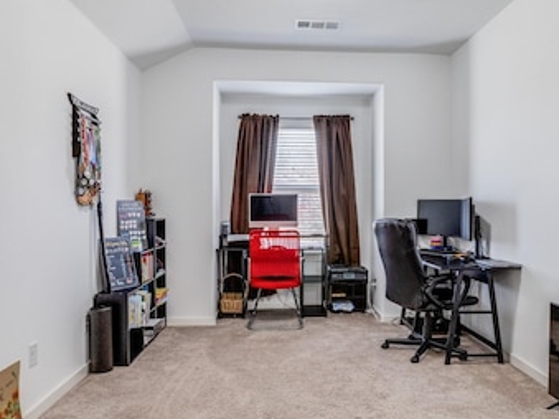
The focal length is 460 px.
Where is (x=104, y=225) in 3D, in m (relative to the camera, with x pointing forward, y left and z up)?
(3.65, 1.33, -0.12)

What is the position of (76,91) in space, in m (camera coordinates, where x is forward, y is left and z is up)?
(3.18, 1.35, 0.80)

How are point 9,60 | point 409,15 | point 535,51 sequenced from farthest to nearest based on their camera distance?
point 409,15, point 535,51, point 9,60

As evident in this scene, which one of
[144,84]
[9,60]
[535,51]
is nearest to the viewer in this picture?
[9,60]

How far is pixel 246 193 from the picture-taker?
5267mm

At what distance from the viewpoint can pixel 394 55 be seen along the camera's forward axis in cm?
462

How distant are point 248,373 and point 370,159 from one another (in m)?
2.94

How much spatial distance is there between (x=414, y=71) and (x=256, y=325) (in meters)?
3.03

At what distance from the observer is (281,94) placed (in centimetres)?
523

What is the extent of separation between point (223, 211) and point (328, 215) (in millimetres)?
1211

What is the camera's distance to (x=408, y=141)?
4.65 metres

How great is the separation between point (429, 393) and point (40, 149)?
2.73 metres

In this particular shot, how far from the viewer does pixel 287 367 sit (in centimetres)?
340

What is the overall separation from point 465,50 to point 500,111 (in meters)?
0.99

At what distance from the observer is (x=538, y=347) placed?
3033 mm

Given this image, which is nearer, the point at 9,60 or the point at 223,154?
the point at 9,60

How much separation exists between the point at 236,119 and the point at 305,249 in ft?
5.53

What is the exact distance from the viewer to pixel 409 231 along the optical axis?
342 centimetres

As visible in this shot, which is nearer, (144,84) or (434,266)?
(434,266)

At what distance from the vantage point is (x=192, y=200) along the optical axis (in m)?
4.63

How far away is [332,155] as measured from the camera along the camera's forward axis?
207 inches

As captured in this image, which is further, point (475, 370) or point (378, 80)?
point (378, 80)

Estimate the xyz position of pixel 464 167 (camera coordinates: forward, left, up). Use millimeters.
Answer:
(4327, -1786, 408)
